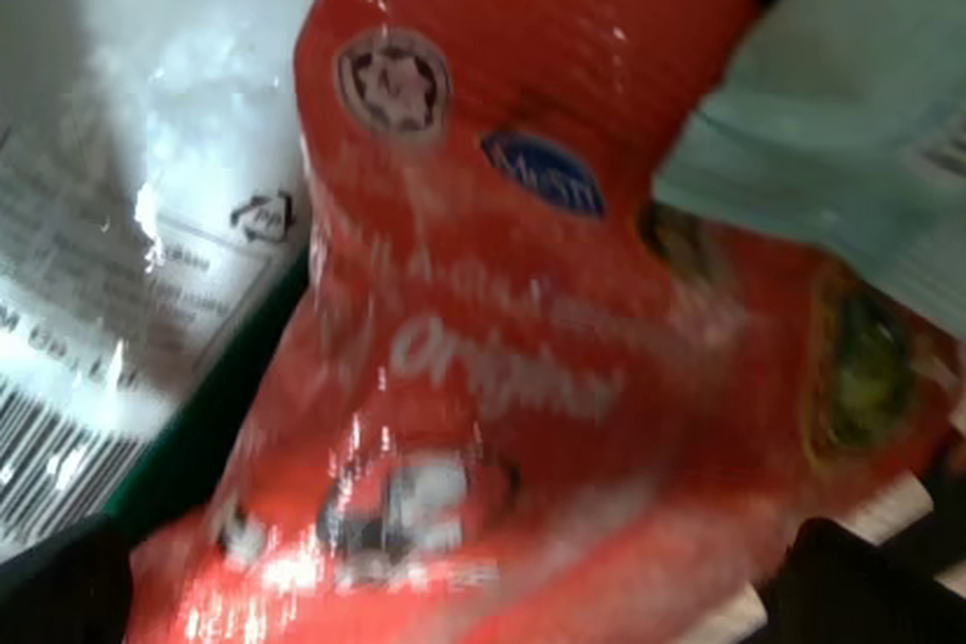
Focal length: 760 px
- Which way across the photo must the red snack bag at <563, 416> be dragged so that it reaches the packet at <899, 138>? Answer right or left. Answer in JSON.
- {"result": "right"}
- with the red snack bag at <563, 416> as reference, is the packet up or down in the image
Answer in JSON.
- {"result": "up"}
